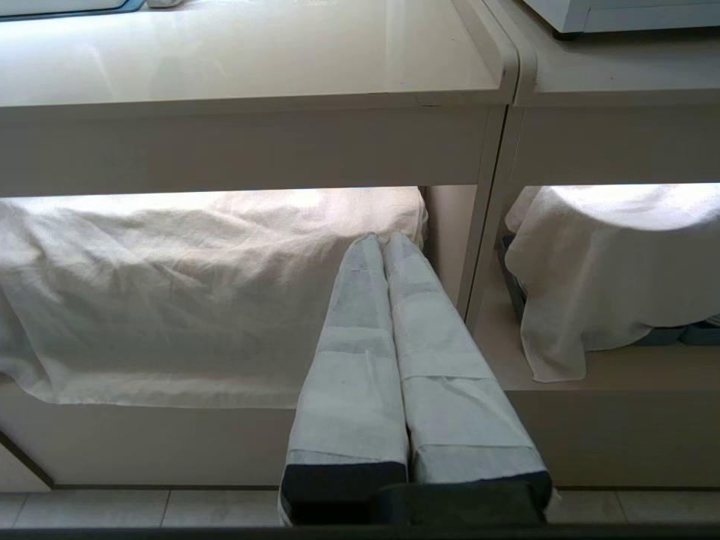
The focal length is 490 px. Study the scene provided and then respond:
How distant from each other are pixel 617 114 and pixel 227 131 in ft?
1.208

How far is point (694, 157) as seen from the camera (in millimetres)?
499

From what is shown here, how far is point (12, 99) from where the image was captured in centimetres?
45.9

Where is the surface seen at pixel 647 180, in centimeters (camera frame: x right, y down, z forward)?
(29.7, -9.3, 51.7)

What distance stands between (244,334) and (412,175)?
1.371 ft

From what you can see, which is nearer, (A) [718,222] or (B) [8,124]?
(B) [8,124]

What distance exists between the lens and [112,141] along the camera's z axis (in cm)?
47.4

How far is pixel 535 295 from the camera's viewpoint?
0.853 meters

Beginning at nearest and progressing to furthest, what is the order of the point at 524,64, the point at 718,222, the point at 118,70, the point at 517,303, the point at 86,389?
the point at 524,64, the point at 118,70, the point at 718,222, the point at 86,389, the point at 517,303

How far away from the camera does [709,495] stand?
105.7 centimetres

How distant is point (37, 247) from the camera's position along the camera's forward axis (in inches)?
30.75

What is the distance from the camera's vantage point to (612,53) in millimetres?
500

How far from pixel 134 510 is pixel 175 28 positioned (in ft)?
3.186

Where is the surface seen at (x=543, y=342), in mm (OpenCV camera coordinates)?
(304, 121, 823)

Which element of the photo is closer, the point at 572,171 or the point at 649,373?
the point at 572,171

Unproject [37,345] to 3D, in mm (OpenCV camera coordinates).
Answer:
(-549, 128, 802)

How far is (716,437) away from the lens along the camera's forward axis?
897 millimetres

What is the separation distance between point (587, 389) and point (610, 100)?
0.509 m

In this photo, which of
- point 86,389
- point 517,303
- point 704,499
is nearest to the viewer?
point 86,389

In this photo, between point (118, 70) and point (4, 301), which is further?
point (4, 301)

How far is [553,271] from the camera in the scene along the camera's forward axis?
2.653ft

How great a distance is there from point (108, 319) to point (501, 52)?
27.65 inches

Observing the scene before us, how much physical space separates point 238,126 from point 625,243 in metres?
0.567
